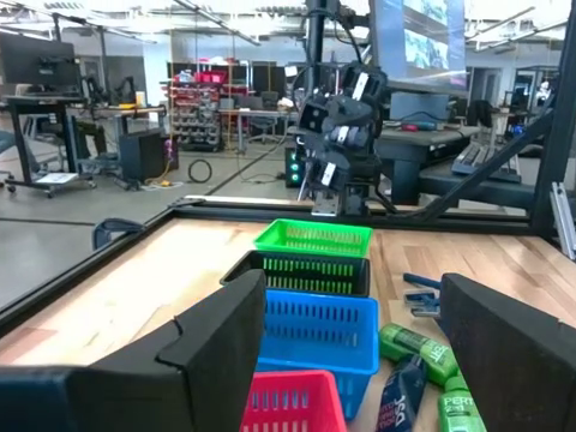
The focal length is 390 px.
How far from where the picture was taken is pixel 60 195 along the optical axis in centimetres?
338.9

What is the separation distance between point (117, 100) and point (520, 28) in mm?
4270

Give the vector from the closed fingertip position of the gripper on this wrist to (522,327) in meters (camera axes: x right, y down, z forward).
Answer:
(0.025, 0.001, -0.040)

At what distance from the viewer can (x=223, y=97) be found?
457.7 centimetres

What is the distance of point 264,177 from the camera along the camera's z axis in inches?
148.56

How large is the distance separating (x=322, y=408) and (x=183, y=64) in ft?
15.790

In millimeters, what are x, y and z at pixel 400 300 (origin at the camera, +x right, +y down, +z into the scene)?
(164, 123, 553)

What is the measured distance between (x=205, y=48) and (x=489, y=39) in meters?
3.065

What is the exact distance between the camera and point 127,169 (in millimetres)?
3783

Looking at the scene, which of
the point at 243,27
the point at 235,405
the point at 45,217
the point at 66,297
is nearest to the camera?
the point at 235,405

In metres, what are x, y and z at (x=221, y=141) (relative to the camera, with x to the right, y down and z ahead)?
(-0.785, -0.897, 4.740)

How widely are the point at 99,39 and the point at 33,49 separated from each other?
1121 millimetres

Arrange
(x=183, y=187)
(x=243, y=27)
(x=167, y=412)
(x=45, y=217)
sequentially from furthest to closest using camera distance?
(x=243, y=27)
(x=183, y=187)
(x=45, y=217)
(x=167, y=412)

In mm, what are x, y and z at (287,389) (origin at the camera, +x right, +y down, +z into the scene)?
(0, 135, 301)

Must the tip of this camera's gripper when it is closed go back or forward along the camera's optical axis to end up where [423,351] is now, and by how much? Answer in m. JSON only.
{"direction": "forward", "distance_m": 0.300}

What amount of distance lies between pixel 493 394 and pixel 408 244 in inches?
26.66

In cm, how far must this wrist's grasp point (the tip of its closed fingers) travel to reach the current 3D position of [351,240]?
56.2

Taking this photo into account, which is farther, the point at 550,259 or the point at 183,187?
the point at 183,187

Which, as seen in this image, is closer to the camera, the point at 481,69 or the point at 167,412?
the point at 167,412

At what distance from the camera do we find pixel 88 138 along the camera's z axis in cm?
413.5

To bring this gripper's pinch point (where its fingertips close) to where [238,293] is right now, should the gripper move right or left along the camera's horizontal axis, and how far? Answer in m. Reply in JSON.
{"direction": "left", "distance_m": 0.030}

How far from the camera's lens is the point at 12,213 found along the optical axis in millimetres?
2990

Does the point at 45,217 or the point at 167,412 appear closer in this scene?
the point at 167,412

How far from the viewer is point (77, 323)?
1.711 ft

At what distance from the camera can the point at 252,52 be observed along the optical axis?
15.005 feet

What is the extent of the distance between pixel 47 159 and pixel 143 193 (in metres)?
1.407

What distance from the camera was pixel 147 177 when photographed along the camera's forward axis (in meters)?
3.835
